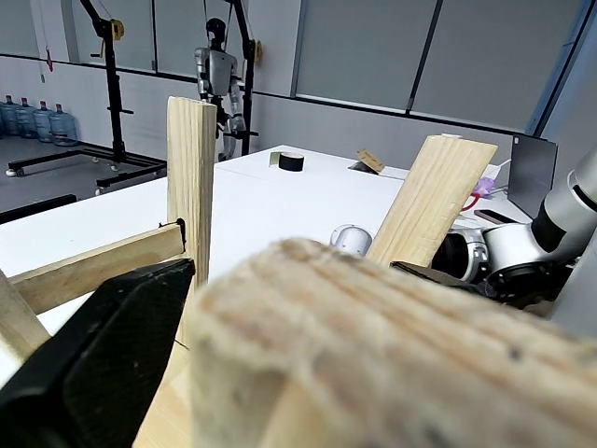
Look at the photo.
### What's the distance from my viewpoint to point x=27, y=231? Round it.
0.44 metres

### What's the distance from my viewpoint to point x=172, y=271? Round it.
0.08 metres

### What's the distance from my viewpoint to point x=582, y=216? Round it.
0.27 metres

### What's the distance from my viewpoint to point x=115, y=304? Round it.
0.06 metres

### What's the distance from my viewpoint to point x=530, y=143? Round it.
0.83 metres

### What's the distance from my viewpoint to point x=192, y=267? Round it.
0.10 metres

